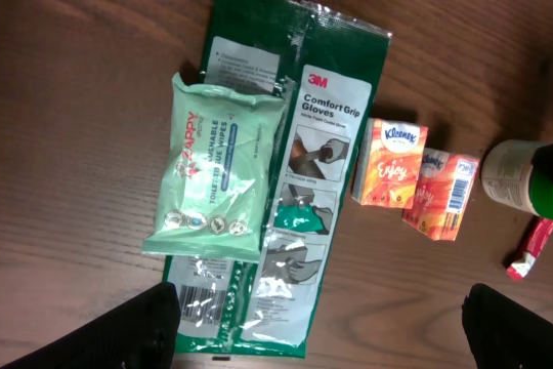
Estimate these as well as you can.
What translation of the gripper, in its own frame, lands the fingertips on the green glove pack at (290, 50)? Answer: 2.2 cm to the left, then 5.3 cm up, then 20.2 cm forward
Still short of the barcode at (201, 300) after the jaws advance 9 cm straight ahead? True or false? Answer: true
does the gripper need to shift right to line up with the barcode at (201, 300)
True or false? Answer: false
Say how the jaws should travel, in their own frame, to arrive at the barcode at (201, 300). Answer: 9.7 cm to the left, then 13.4 cm down, then 13.3 cm forward
